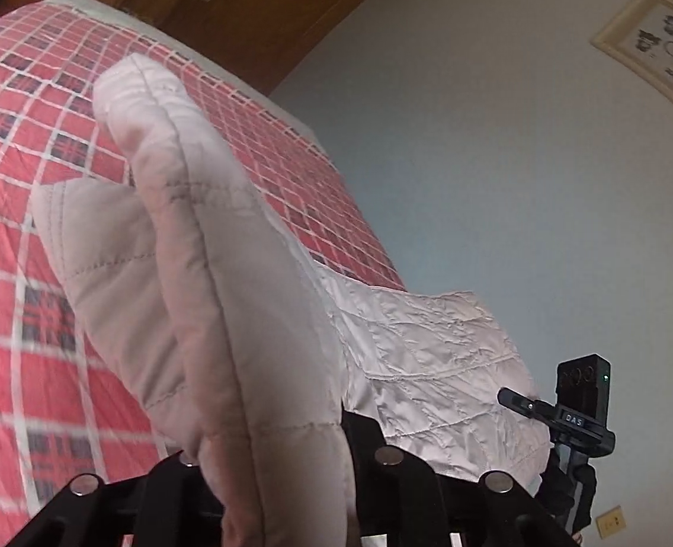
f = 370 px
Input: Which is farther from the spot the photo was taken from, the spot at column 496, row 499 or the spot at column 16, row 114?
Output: the spot at column 16, row 114
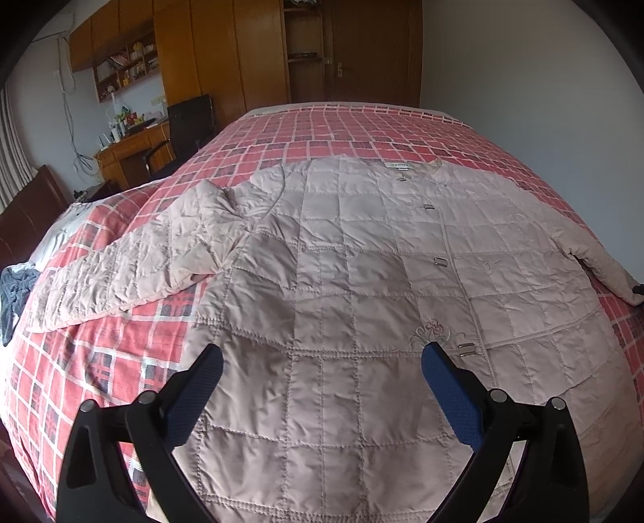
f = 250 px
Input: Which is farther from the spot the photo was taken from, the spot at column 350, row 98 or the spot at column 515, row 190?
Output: the spot at column 350, row 98
